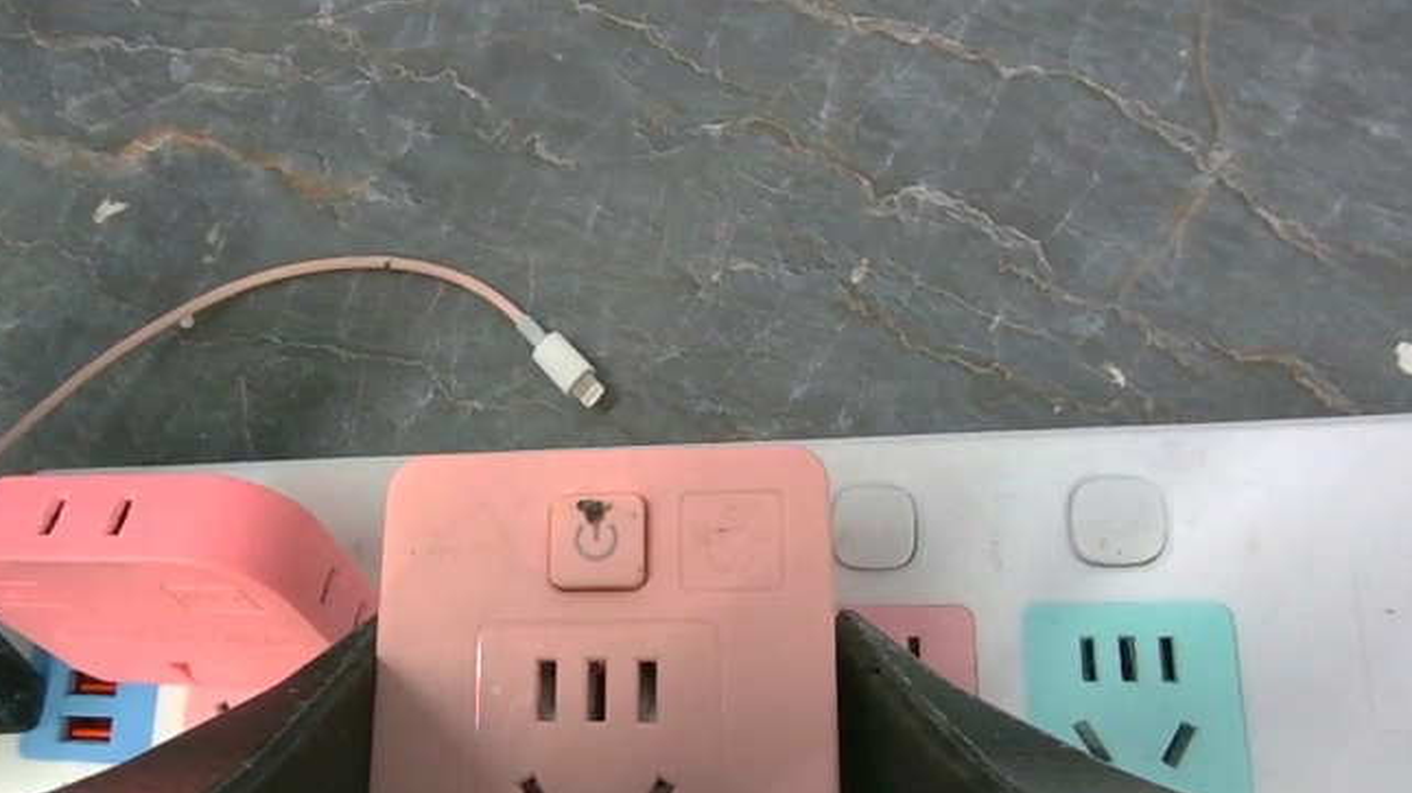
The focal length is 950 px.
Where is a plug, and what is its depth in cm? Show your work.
Position in the image: (602, 780)
Edges: (378, 674), (834, 687)
Size in the image = sqrt((834 - 378)^2 + (687 - 674)^2) = 456 px
Real size: about 5.8 cm
Distance = focal length * real size / size in the image = 950 * 5.8 / 456 = 12.1 cm
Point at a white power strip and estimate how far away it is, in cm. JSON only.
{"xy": [1330, 525], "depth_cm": 16.0}
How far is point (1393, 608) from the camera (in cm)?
15.5
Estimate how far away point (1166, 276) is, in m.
0.201
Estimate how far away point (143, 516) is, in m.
0.148
